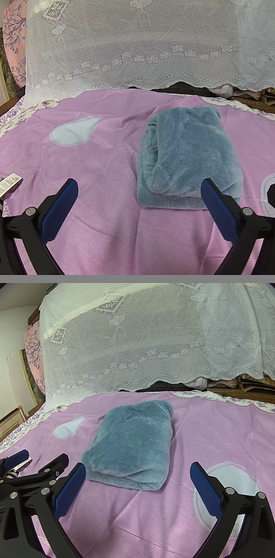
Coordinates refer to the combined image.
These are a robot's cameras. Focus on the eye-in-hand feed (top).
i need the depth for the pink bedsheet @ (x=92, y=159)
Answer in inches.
The pink bedsheet @ (x=92, y=159) sits about 13 in away.
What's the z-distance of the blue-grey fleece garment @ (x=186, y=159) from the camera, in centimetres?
The depth is 22 cm.
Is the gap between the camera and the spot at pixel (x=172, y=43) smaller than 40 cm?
Nope
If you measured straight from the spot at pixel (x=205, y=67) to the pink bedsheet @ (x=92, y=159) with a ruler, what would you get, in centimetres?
About 58 cm apart.
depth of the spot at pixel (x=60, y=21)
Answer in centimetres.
That's 53 cm.
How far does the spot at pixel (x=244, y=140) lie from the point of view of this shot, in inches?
Roughly 13 in from the viewpoint.
